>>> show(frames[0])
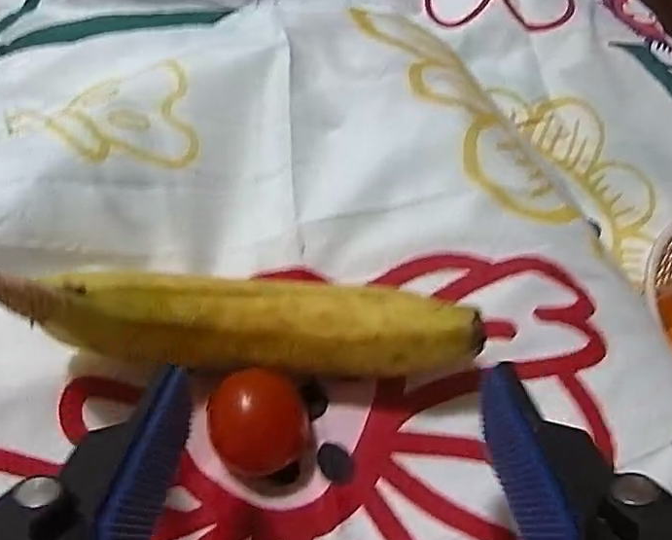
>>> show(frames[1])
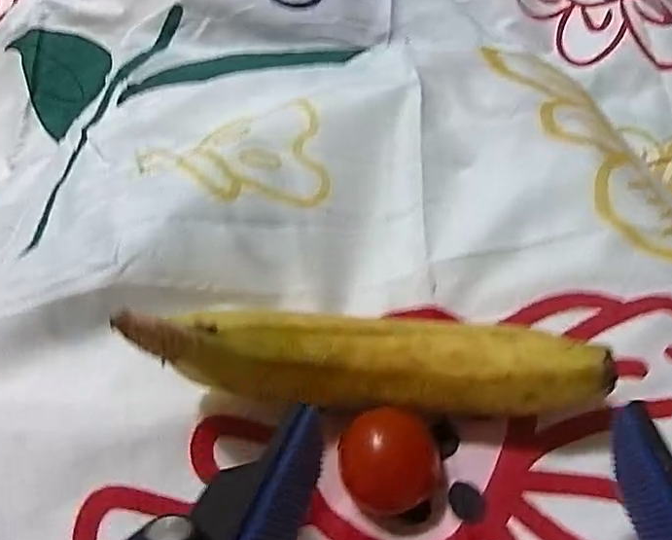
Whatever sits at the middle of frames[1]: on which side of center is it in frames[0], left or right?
Left
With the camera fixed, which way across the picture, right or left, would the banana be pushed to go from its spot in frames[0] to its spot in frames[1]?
Right
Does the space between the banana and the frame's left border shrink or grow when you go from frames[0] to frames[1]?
Grow
